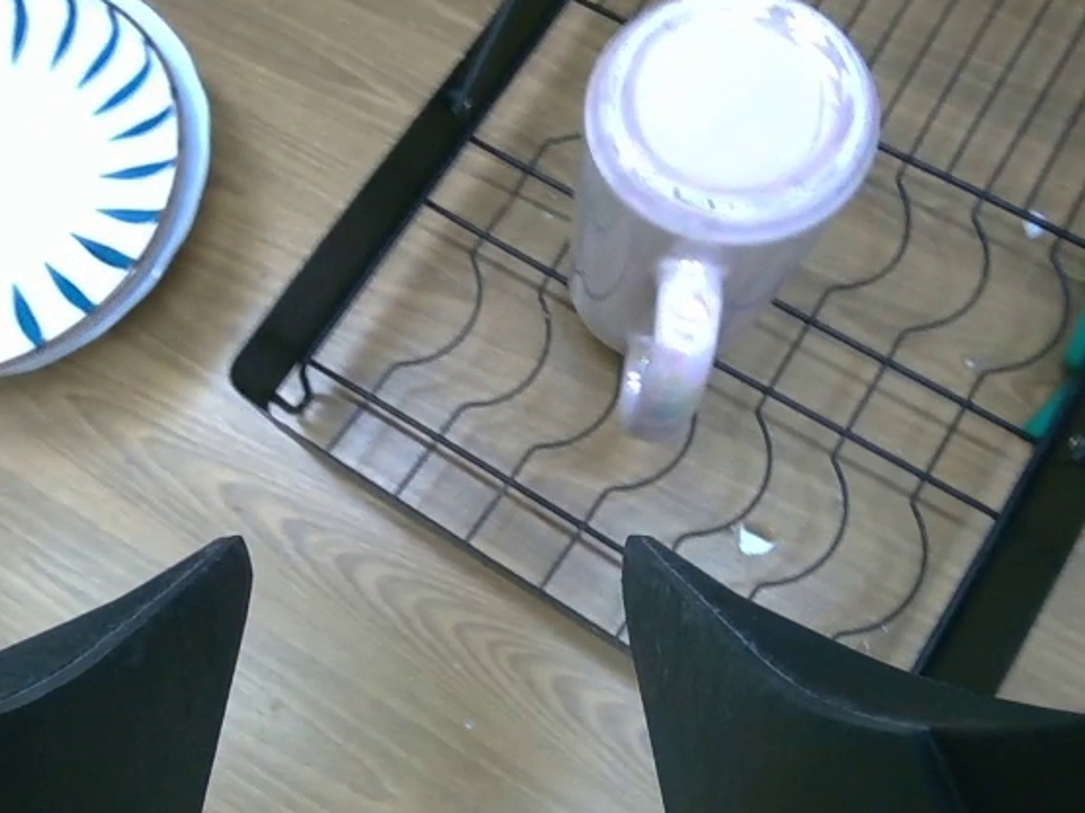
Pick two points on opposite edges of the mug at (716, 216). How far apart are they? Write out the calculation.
True size ≈ 8.0 cm
Edges: (585, 121), (792, 272)
Apparent size = √((792 − 585)² + (272 − 121)²) = 256 px
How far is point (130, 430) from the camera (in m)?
0.36
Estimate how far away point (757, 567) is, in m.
0.33
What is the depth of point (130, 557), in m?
0.35
